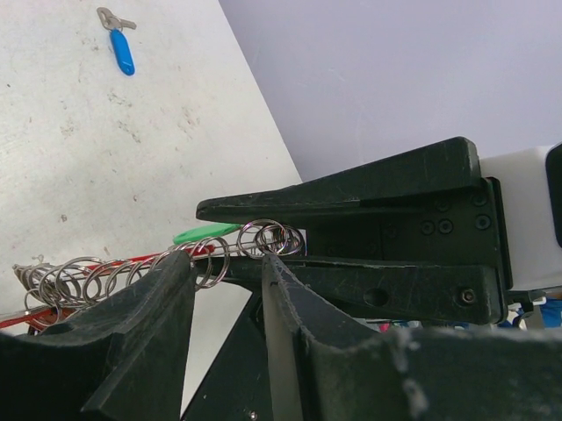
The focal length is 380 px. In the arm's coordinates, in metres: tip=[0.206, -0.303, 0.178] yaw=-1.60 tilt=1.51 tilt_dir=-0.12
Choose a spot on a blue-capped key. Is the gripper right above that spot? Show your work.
Blue-capped key: pixel (115, 24)
Going straight down, the gripper lands at: (4, 325)
Gap right in the picture ≈ 0.000 m
Gap up in the picture ≈ 0.315 m
Picture right, in the arm's axes = (cos(yaw), sin(yaw)) = (cos(-1.60), sin(-1.60)) = (-0.029, -1.000)
Picture up, in the arm's axes = (-sin(yaw), cos(yaw)) = (1.000, -0.029)
Move = gap right × picture right + gap up × picture up = 0.000 × (-0.029, -1.000) + 0.315 × (1.000, -0.029) = (0.315, -0.009) m
Target = tip + move = (0.206, -0.303) + (0.315, -0.009) = (0.521, -0.312) m
Length of the move = √(0.315² + (-0.009)²) = 0.315 m
Lined up (within 0.02 m)? 0.315 ≥ 0.02, so no
